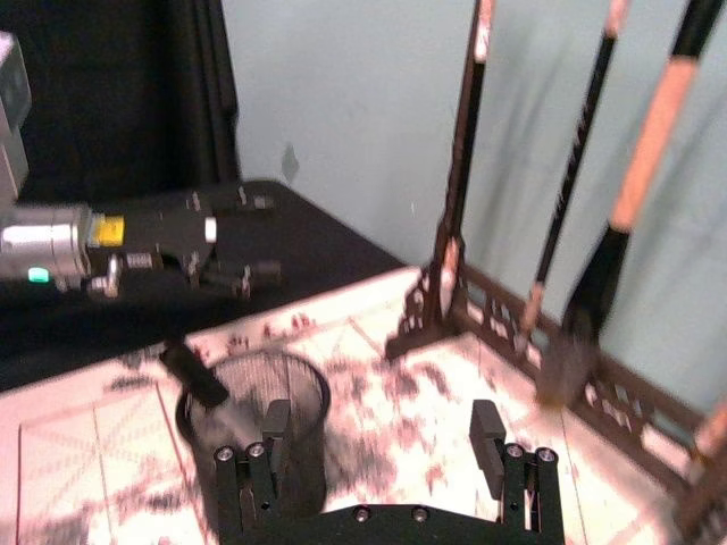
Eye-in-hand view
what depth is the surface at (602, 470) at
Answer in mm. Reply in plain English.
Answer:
I'd estimate 342 millimetres.
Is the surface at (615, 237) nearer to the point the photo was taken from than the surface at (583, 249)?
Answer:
Yes
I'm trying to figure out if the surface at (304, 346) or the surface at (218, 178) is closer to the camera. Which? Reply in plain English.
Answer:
Going with the surface at (304, 346).
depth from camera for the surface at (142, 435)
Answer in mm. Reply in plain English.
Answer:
Close to 347 millimetres.
